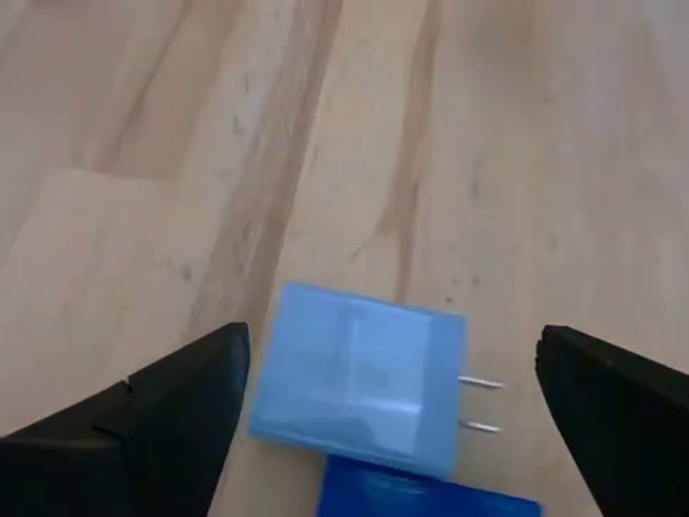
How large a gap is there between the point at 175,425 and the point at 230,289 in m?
0.091

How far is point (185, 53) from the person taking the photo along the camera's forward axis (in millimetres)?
202

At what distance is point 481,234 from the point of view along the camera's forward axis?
6.91 inches

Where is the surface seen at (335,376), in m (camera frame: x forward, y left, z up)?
(0.122, 0.002, -0.031)

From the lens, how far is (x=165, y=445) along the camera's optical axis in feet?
0.224

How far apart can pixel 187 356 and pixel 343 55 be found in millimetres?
167

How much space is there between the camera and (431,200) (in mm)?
180

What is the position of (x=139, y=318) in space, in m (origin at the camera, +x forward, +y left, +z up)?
(0.154, 0.068, -0.020)

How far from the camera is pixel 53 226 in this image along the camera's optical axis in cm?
16.5

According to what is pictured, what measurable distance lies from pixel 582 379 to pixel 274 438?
7.3cm

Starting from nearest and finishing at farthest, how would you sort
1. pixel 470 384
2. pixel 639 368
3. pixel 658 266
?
pixel 639 368
pixel 470 384
pixel 658 266

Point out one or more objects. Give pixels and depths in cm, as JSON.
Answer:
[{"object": "light blue plug-in block", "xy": [365, 376], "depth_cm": 12.3}, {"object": "darker blue block", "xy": [429, 491], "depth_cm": 12.4}]

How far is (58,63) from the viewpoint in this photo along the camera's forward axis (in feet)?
0.639

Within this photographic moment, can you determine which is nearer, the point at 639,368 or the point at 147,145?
the point at 639,368

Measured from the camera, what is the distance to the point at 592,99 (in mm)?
208

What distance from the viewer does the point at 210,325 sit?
6.08 inches

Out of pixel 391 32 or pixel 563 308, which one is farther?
pixel 391 32

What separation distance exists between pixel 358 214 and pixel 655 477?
4.90 inches
